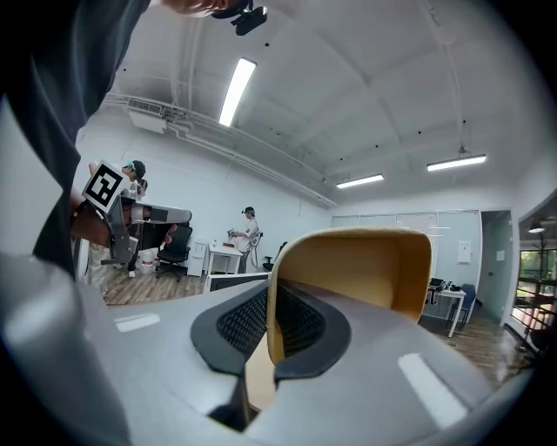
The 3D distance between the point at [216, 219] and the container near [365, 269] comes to 327 centimeters.
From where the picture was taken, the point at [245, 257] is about 264 centimeters away.
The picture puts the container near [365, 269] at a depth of 11 centimeters.
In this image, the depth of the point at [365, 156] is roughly 308 centimeters.
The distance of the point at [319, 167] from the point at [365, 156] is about 157 centimeters.
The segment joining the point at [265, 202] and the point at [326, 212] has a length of 265 centimeters.
